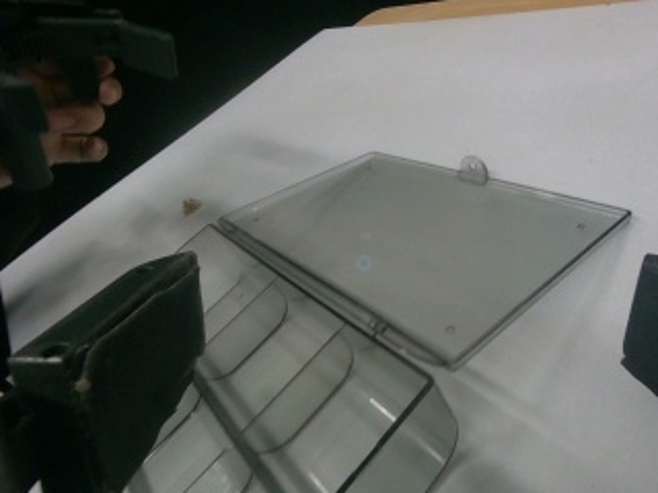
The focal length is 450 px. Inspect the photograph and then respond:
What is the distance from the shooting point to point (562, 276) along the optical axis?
18.7cm

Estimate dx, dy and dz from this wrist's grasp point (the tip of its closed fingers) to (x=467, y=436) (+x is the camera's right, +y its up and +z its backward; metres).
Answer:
(0.032, -0.063, -0.048)

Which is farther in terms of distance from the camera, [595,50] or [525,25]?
[525,25]

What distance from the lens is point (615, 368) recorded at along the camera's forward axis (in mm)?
151

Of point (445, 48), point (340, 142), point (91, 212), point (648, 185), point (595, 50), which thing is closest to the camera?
point (648, 185)

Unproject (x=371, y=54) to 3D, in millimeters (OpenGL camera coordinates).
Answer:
(47, 208, -481)

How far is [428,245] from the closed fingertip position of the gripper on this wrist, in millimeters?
132

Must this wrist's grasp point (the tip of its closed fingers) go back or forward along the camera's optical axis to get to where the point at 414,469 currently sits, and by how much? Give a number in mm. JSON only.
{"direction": "forward", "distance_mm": 31}

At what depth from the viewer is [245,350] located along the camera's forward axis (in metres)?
0.24

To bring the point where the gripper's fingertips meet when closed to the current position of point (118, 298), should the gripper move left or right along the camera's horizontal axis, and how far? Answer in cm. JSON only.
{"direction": "left", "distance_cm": 4.9}

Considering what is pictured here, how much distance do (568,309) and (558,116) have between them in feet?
0.48

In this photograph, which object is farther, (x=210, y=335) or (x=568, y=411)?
(x=210, y=335)

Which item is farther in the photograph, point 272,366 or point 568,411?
point 272,366

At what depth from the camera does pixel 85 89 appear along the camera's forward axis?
31.1cm

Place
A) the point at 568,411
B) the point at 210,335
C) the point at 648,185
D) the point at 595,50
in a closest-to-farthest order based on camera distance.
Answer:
the point at 568,411 → the point at 648,185 → the point at 210,335 → the point at 595,50

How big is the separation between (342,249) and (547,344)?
13.1 centimetres

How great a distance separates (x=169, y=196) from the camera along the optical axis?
1.479 ft

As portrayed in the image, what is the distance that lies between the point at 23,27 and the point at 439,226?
0.860 feet

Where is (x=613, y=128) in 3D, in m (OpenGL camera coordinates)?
(0.159, 0.066, -0.235)

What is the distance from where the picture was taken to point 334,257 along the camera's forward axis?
0.877ft

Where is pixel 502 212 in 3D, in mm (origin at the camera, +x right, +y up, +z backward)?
(92, 18, -230)

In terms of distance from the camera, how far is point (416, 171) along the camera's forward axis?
291 millimetres

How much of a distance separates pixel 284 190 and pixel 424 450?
0.807 feet

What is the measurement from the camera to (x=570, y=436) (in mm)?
143

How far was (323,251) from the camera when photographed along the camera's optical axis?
0.904 feet

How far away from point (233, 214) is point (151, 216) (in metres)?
0.12

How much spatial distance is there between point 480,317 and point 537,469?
66 mm
